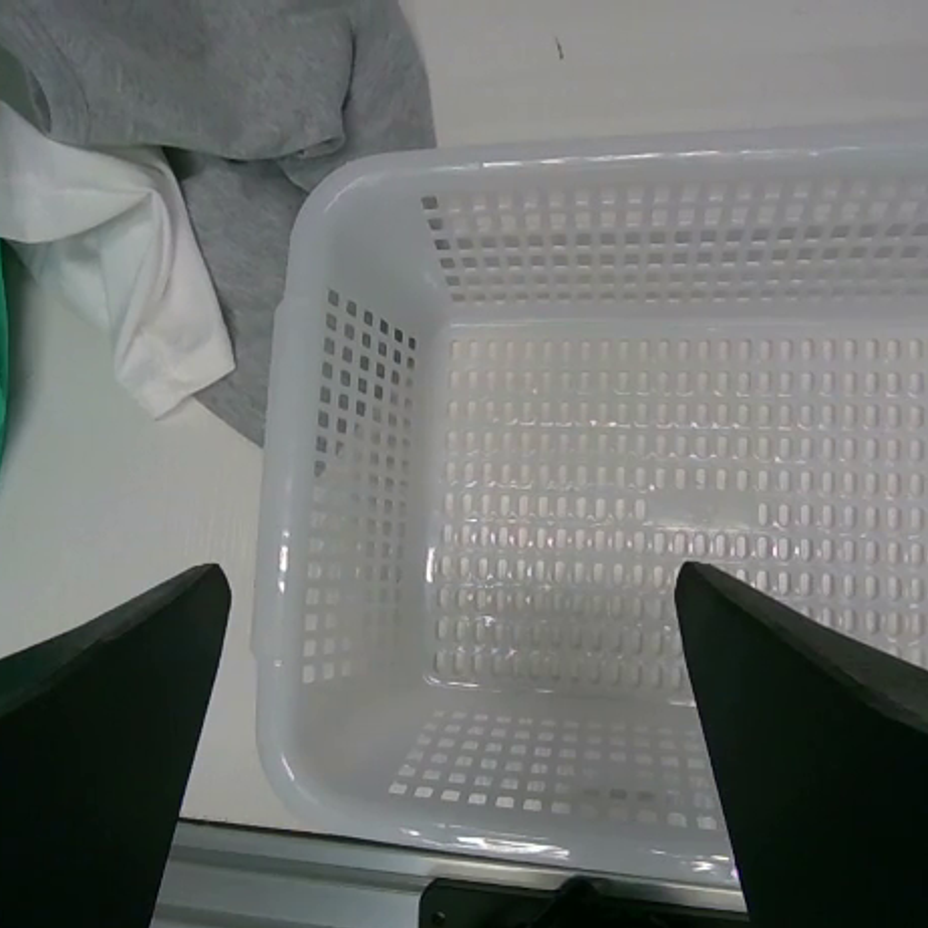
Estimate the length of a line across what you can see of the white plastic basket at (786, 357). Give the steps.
Real size ~ 26.7 cm
Opposite edges: (675, 139), (675, 878)
Size in pixels = 878 - 139 = 739 px
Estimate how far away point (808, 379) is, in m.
0.373
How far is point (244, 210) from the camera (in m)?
0.411
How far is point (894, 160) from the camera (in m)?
0.290
